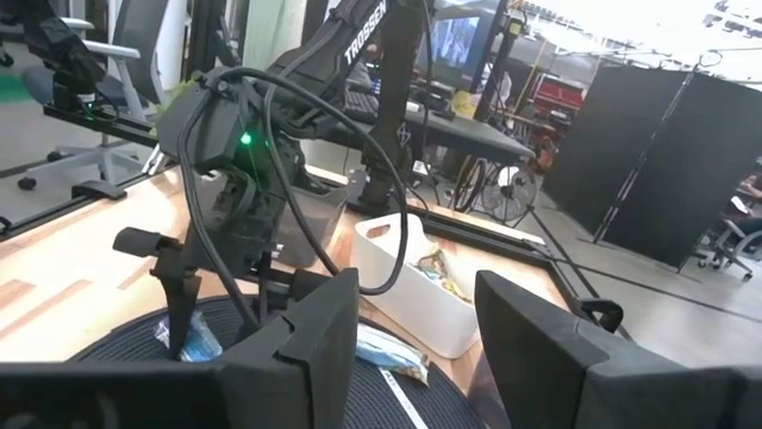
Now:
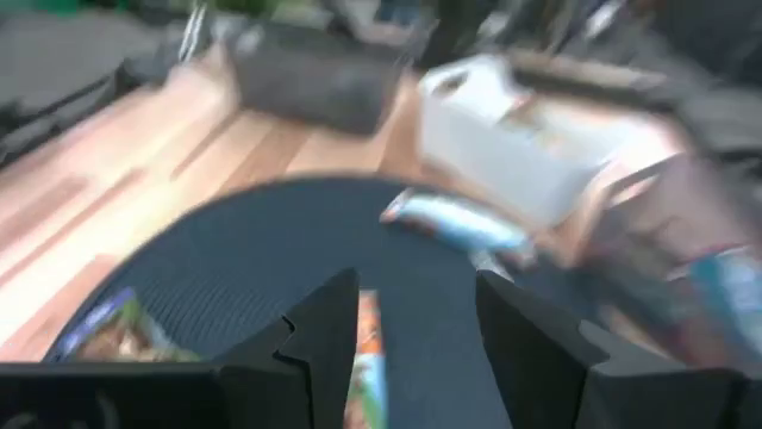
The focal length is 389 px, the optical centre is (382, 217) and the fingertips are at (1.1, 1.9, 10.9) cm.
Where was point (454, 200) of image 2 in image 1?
[368, 325]
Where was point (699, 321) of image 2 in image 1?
out of view
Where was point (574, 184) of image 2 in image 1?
[466, 324]
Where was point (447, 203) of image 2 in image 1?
[364, 326]
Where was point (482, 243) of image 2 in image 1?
[390, 359]
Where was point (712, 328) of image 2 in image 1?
out of view
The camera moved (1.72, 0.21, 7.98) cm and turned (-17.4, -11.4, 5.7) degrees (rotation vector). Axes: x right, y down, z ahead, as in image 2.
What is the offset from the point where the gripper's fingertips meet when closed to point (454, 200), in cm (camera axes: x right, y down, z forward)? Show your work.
Same point in image 1: (368, 325)
Lens distortion: small
Corrected for the turn = (368, 325) rotated by (17.4, 11.4, -5.7) degrees = (450, 202)
Shift in x = 450 - 454 = -4 px, too small to triangulate
Depth: about 35.2 cm
Right of the camera = (x - centre x) * depth / focal length = (454 - 382) * 35.2 / 389 = 6.5 cm
Down from the camera = (y - centre y) * depth / focal length = (200 - 217) * 35.2 / 389 = -1.5 cm
From the fingertips = (right, down, depth) - fingertips = (6.5, -1.5, 35.2) - (1.1, 1.9, 10.9) = (5.4, -3.4, 24.3) cm
If I closed now, would that point be between the fingertips? no
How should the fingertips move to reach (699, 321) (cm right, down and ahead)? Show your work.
Same point in image 1: out of view, so can't triangulate
Depth: about 26.2 cm
Right of the camera: about 21.7 cm
Down from the camera: about 7.1 cm
From the fingertips = (right, down, depth) - fingertips = (21.7, 7.1, 26.2) - (1.1, 1.9, 10.9) = (20.6, 5.2, 15.3) cm
If I closed now, would that point be between the fingertips? no
